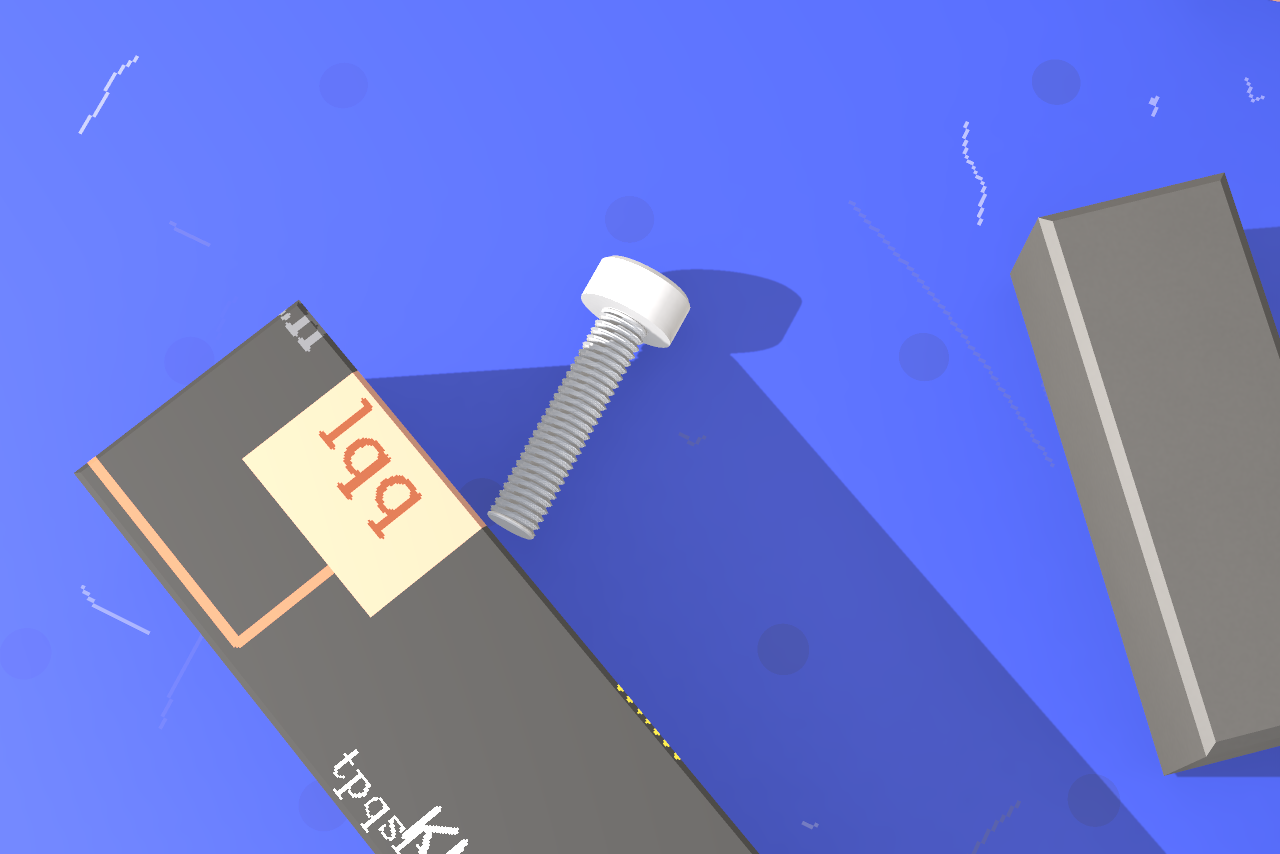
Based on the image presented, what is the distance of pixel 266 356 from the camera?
0.315 meters

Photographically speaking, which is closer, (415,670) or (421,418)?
(415,670)

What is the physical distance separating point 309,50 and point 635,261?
66 millimetres

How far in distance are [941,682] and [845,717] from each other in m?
0.015

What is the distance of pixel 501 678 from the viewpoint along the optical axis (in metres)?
0.304

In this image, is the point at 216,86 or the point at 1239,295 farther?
the point at 216,86

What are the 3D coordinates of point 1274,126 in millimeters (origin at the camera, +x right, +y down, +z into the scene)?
(99, -47, 368)

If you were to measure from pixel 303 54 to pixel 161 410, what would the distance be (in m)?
0.082

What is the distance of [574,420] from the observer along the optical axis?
34.5 centimetres

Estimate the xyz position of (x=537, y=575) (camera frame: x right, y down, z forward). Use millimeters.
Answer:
(-15, 22, 350)

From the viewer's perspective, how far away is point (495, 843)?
0.299 m

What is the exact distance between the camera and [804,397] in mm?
357

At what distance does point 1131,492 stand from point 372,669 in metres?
0.107

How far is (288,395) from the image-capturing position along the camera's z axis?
31.3cm

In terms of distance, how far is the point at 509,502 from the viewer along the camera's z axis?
34.2 cm

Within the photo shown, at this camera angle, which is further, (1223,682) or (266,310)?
(266,310)

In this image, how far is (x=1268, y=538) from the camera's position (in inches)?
12.69
